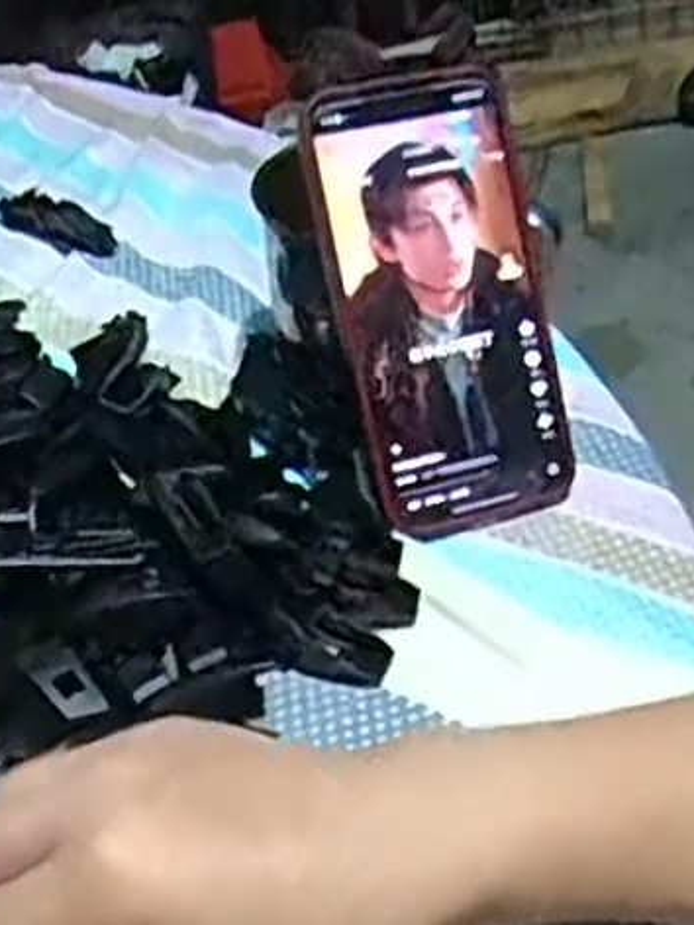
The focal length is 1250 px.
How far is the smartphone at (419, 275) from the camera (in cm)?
44.9
